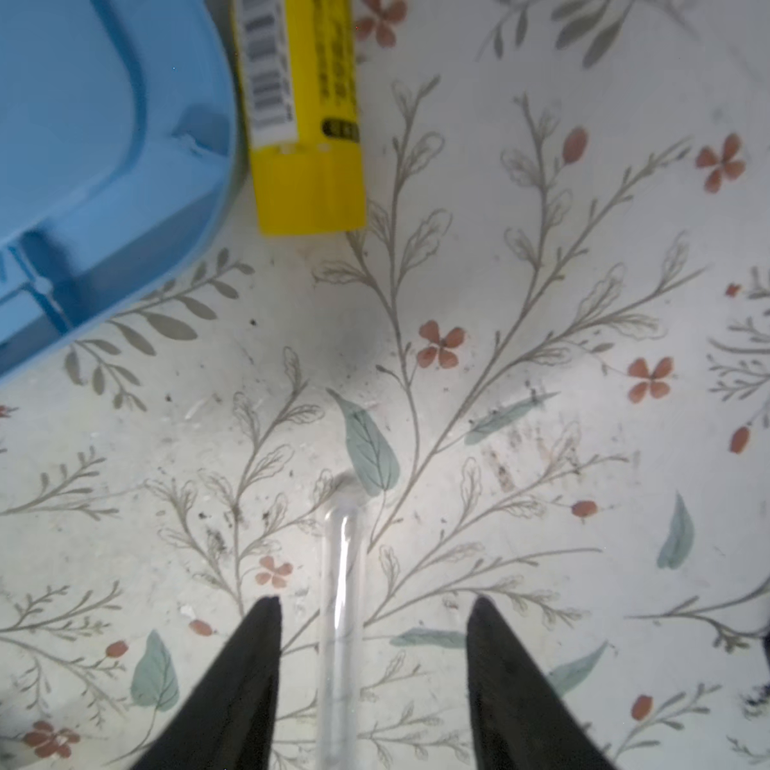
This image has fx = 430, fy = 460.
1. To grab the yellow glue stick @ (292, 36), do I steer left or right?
left
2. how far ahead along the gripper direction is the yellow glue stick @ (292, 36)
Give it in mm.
37 millimetres
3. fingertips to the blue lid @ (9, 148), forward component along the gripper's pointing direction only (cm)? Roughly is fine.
5 centimetres
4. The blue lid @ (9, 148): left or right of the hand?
left
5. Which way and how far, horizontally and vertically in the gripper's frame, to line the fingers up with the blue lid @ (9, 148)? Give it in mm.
84 millimetres to the left, then 87 millimetres up
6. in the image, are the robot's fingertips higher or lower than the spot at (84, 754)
higher
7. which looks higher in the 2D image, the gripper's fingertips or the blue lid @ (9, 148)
the blue lid @ (9, 148)
